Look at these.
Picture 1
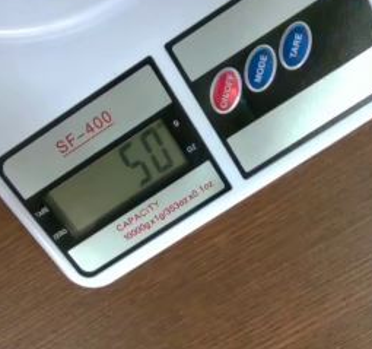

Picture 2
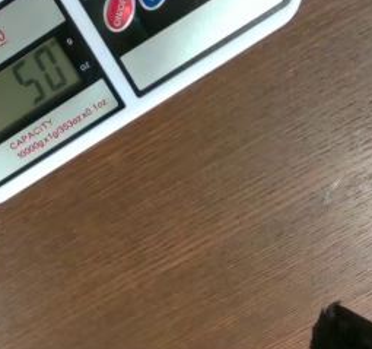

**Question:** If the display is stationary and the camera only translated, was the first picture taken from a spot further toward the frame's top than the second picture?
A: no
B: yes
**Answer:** B

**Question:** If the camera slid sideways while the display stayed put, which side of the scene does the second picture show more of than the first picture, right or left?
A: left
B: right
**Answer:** B

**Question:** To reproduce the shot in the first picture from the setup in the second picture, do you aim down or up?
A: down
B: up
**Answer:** B

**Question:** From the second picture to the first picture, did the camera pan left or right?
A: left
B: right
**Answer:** A

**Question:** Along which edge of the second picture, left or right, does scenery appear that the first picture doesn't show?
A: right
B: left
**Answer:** A

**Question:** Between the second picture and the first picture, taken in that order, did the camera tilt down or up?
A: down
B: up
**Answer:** B

